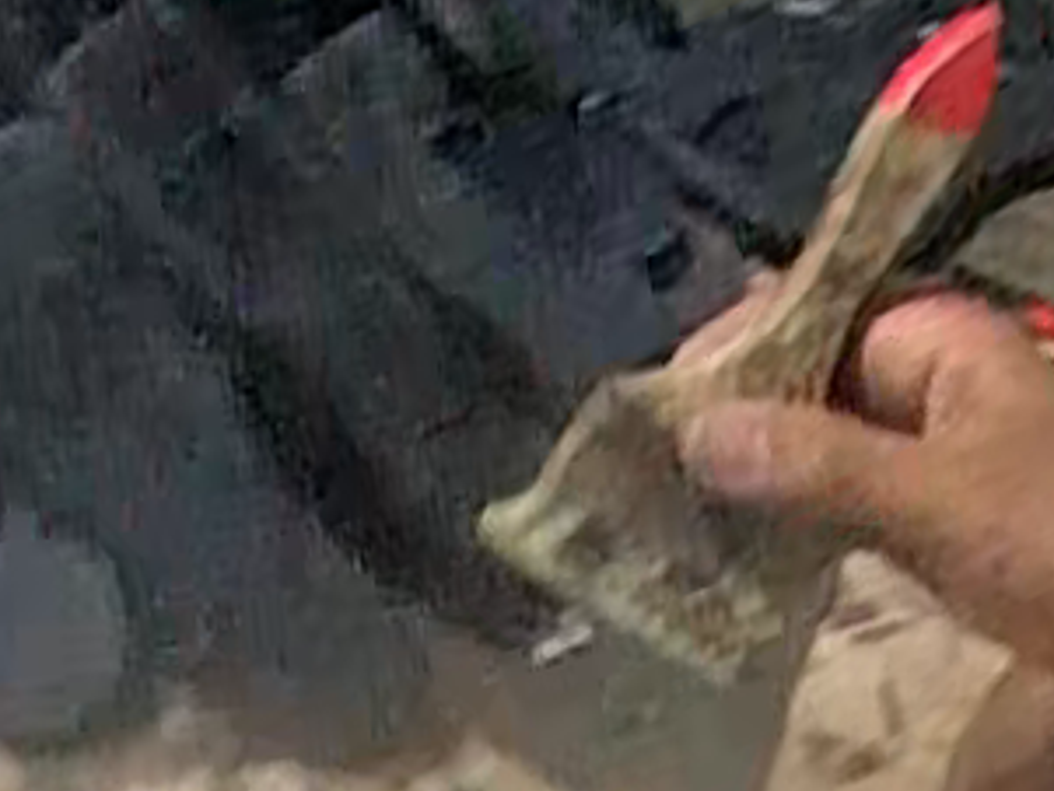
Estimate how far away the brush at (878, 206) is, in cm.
46.1
